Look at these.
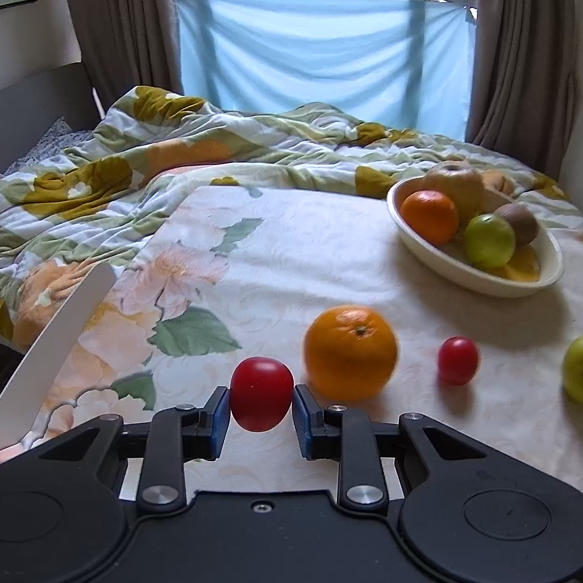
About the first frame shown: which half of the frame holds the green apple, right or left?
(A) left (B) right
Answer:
(B) right
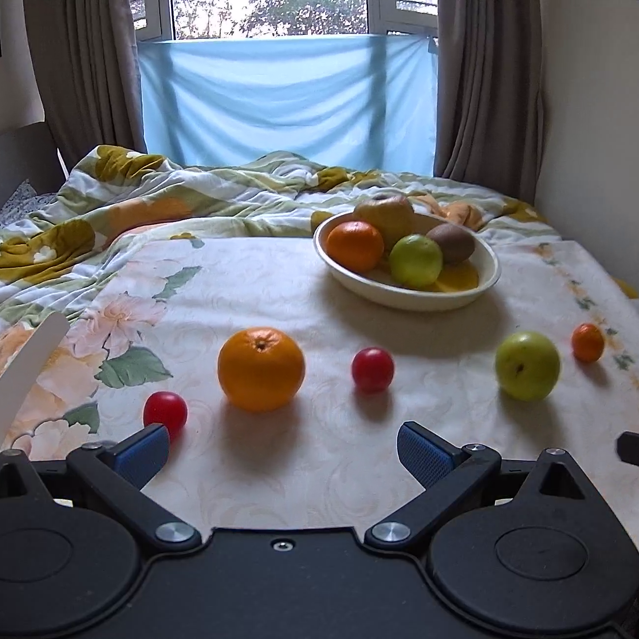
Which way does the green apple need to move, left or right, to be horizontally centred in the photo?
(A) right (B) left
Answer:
(B) left
